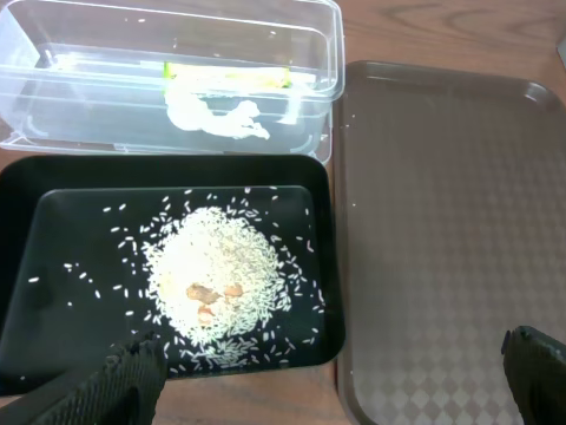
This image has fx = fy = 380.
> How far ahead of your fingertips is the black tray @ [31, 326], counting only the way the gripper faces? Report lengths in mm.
154 millimeters along the approach axis.
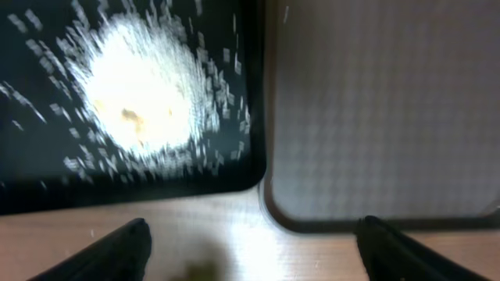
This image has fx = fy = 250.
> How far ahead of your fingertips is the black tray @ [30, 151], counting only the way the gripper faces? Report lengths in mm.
127 millimeters along the approach axis.
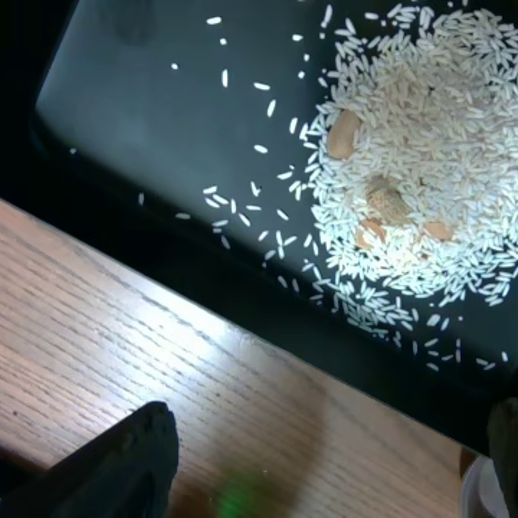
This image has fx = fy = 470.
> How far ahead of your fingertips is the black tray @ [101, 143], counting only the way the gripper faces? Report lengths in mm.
127 millimeters along the approach axis.
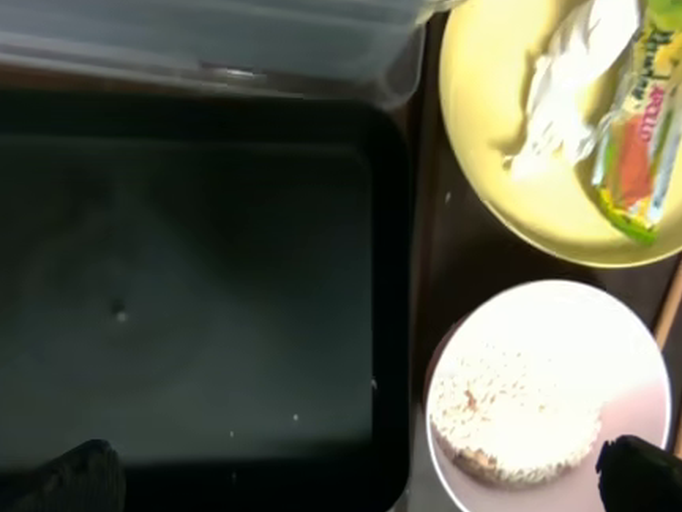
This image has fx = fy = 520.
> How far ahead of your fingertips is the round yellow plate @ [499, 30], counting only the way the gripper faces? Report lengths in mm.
228 millimeters along the approach axis.
